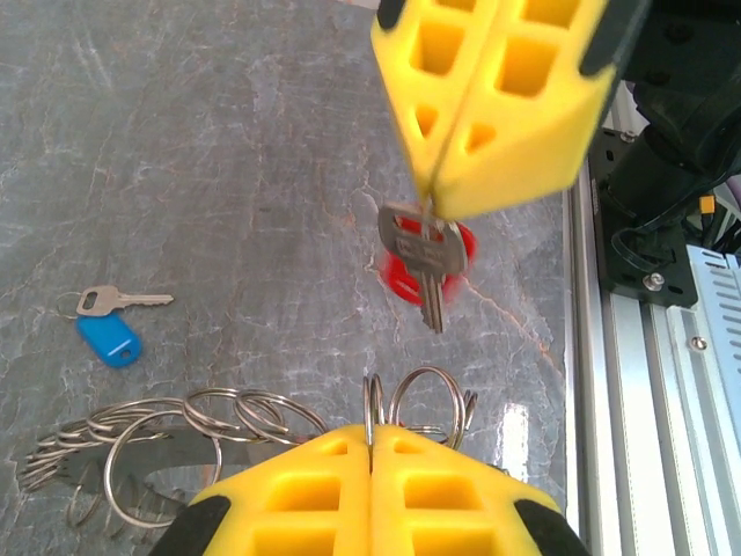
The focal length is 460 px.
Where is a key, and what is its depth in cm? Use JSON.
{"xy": [107, 298], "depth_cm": 27.9}
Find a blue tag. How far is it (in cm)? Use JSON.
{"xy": [114, 342], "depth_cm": 26.1}
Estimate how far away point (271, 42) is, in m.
0.477
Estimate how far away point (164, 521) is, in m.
0.217
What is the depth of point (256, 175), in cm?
36.0
